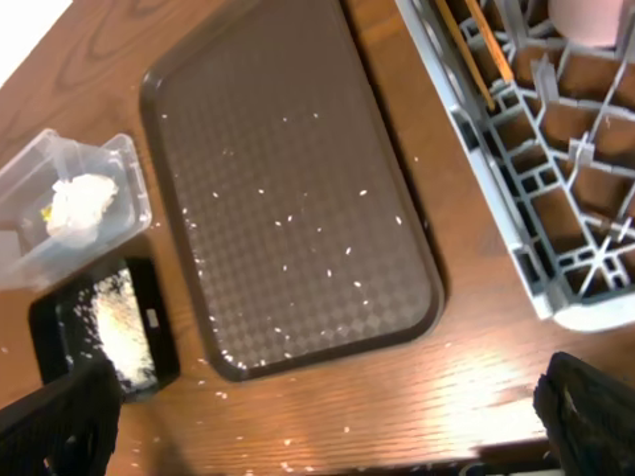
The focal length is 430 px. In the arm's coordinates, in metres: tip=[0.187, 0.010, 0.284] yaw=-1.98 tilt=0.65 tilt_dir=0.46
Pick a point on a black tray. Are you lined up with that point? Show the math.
Black tray: pixel (314, 279)
Going straight down, the gripper lands at: (507, 273)
Error right in the image ~ -0.184 m
Error up in the image ~ -0.018 m
Image right, in the arm's axes = (cos(yaw), sin(yaw)) = (cos(-1.98), sin(-1.98)) = (-0.398, -0.917)
Image up, in the arm's axes = (-sin(yaw), cos(yaw)) = (0.917, -0.398)
Move = error right * image right + error up * image up = -0.184 * (-0.398, -0.917) + (-0.018) * (0.917, -0.398) = (0.057, 0.176) m
New position = tip + move = (0.187, 0.010) + (0.057, 0.176) = (0.244, 0.186) m
Length of the move = sqrt(0.057**2 + 0.176**2) = 0.185 m
Lined up (within 0.02 m)? 0.185 >= 0.02, so no
